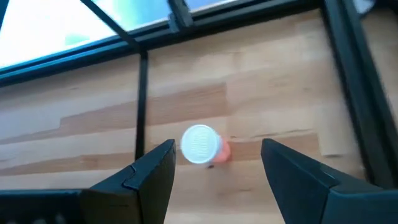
Tell me how far it is between point 205,199 and point 124,49.
A. 9.6 cm
B. 20.0 cm
C. 4.6 cm
B
Could you check which is nearer to the camera, point 288,53 or point 312,204?
A. point 312,204
B. point 288,53
A
distance from camera to point 293,34?
A. 14.6 cm
B. 20.6 cm
B
